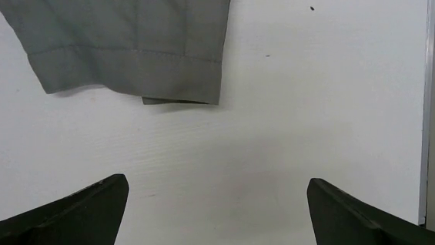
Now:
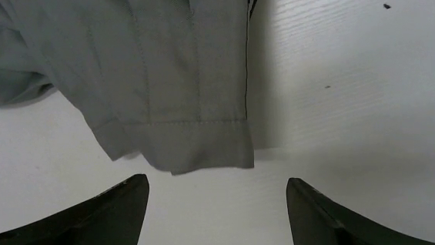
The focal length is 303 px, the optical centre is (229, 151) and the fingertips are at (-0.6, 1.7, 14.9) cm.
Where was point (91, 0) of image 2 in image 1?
out of view
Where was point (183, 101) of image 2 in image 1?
[171, 35]
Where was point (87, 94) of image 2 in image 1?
[39, 11]
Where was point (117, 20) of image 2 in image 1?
out of view
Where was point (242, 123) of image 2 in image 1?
[219, 66]
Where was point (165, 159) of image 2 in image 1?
[148, 85]
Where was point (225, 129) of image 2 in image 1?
[205, 68]
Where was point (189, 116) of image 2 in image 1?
[175, 50]
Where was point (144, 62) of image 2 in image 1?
out of view
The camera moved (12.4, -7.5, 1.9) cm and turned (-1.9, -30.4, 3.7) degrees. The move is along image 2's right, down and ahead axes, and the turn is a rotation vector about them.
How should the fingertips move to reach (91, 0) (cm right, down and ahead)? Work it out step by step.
In image 1: out of view, so can't triangulate
Depth by eye: about 24.5 cm
Right of the camera: about -11.4 cm
Down from the camera: about -12.4 cm
From the fingertips = (right, down, depth) - fingertips = (-11.4, -12.4, 24.5) - (-0.6, 1.7, 14.9) = (-10.8, -14.1, 9.6) cm
If I closed now, would that point be between the fingertips? no
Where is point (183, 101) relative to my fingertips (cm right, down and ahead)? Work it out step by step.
In image 1: (171, 35)
Lens distortion: small
Corrected for the turn = (171, 35) rotated by (1.9, 30.4, -3.7) degrees = (328, 17)
Disparity in x = 328 - 183 = 145 px
Pixels from centre = 328 - 229 = 99 px
Depth = (focal length * move right - pixels from centre * move ahead) / disparity = (303 * 12.4 - 99 * 1.9) / 145 = (3757.2 - 188.1) / 145 = 3569.1 / 145 = 24.6 cm
Right of the camera = (x - centre x) * depth / focal length = (183 - 229) * 24.6 / 303 = -3.7 cm
Down from the camera = (y - centre y) * depth / focal length = (101 - 151) * 24.6 / 303 = -4.1 cm
From the fingertips = (right, down, depth) - fingertips = (-3.7, -4.1, 24.6) - (-0.6, 1.7, 14.9) = (-3.1, -5.8, 9.7) cm
If I closed now, would that point be between the fingertips? no
